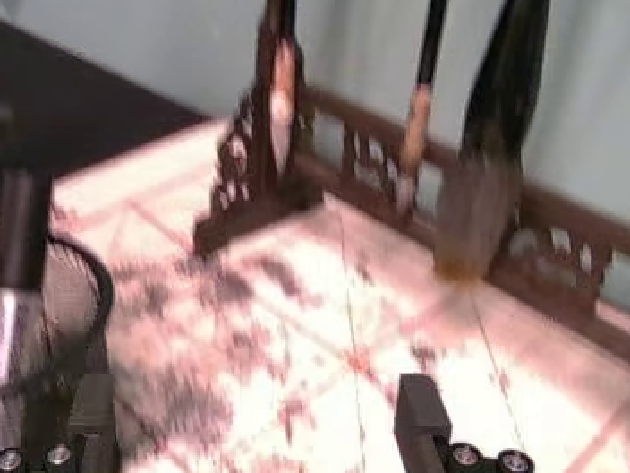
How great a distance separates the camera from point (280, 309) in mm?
437

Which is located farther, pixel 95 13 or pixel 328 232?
pixel 95 13

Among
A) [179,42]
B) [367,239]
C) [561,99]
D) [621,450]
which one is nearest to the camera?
[621,450]

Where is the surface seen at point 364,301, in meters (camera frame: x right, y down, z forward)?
(0.029, 0.040, 0.447)

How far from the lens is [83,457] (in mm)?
145

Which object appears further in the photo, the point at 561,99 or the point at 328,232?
the point at 328,232

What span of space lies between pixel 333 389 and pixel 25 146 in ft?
1.192

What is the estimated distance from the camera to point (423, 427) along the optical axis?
0.160 metres

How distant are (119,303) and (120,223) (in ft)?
0.266

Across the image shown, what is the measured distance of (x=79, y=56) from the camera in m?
0.707

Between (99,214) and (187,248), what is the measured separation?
0.253 feet

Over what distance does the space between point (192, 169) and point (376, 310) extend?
0.627 feet

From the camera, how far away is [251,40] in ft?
1.828

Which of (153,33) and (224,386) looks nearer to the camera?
(224,386)

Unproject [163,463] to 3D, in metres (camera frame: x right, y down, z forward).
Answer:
(-0.073, 0.109, 0.342)

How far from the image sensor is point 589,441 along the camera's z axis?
37.9 cm

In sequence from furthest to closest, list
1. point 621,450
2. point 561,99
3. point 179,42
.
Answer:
point 179,42 → point 561,99 → point 621,450

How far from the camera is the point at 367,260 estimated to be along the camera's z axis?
47.3 cm

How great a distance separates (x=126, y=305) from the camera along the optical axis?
16.93 inches

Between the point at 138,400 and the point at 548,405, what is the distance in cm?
21.6

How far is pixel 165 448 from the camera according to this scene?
13.66 inches

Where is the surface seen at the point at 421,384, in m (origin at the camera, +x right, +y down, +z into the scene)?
(0.024, 0.034, 0.170)

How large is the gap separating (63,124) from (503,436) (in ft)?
1.466
